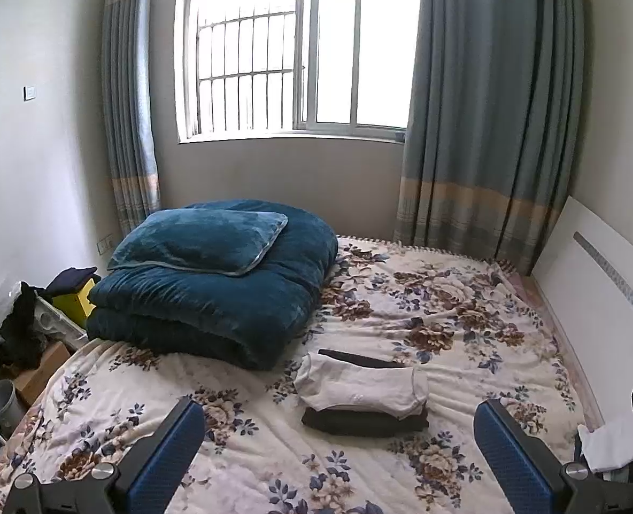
how about the spot at <187, 65>, is it farther than 3 m from the camera -> no
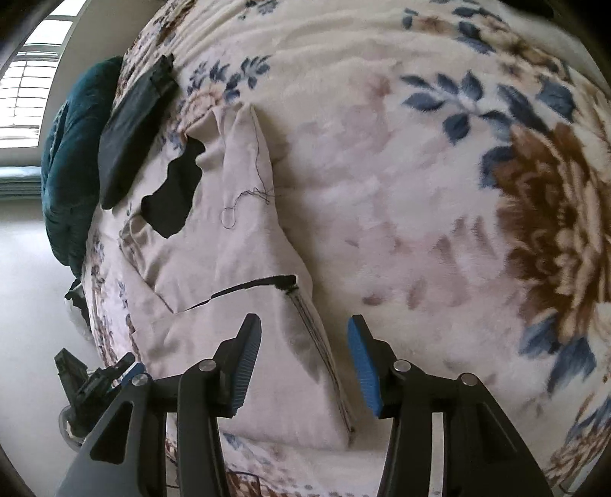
how about the spot at <431, 374>, is it farther than 0.2 m from the camera -> no
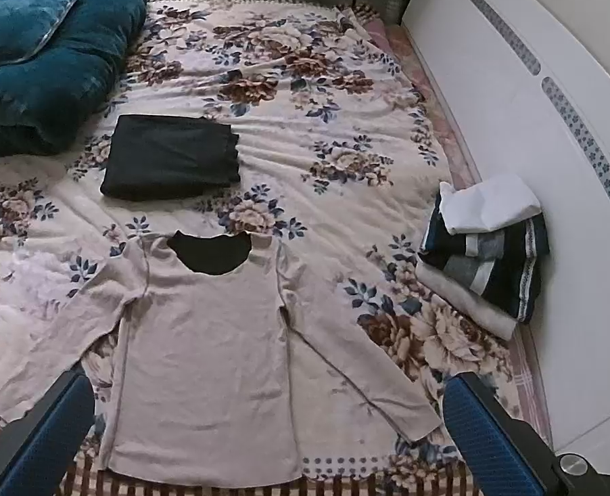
how about the spot at <211, 139>, is it farther than 1 m from the camera -> no
